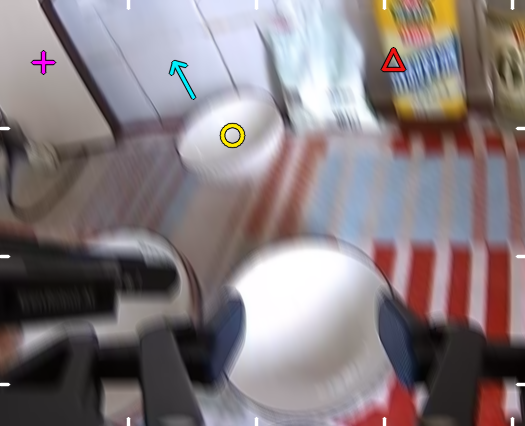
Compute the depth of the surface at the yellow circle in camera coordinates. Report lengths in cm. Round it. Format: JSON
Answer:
{"value_cm": 51}
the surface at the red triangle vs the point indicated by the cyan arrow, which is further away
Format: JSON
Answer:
{"value": "point indicated by the cyan arrow"}
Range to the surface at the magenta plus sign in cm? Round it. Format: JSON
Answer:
{"value_cm": 57}
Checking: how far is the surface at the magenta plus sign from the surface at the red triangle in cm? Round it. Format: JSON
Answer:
{"value_cm": 49}
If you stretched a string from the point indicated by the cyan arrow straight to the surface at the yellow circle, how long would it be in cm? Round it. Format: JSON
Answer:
{"value_cm": 14}
